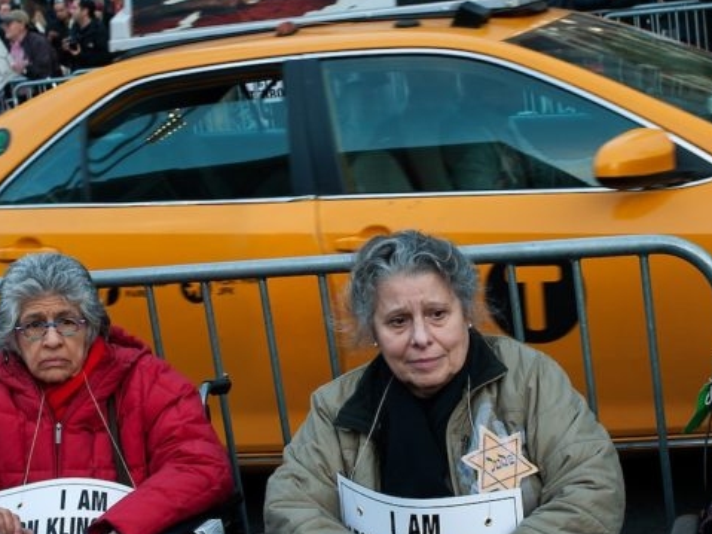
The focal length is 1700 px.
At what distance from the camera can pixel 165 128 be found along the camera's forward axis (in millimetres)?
6220

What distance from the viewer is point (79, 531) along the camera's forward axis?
421 cm

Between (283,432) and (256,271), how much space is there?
2.28 ft

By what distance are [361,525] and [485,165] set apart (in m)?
2.17

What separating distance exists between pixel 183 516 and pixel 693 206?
2164mm

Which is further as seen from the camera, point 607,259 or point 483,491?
point 607,259

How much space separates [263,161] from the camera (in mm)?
6050

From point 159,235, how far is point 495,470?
2.46 m

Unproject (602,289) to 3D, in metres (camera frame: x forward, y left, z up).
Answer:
(5.46, -0.80, -0.07)

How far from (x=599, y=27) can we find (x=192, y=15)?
1590 millimetres

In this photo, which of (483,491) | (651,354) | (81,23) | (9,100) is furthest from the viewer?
(81,23)

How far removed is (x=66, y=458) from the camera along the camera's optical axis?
4382 mm

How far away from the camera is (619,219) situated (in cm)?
551

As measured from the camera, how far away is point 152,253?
236 inches

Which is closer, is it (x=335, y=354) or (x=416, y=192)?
(x=335, y=354)

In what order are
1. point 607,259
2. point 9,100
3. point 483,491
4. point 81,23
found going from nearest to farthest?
1. point 483,491
2. point 607,259
3. point 9,100
4. point 81,23

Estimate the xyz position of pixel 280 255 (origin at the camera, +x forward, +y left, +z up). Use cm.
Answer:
(586, 26, 4)

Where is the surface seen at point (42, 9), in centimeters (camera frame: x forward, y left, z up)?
(2810, 510, 419)

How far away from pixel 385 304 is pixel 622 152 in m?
1.69

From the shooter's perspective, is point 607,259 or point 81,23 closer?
point 607,259

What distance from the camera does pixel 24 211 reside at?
20.4 feet

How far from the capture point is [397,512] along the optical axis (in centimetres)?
382

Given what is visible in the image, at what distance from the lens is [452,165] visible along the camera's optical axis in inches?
230
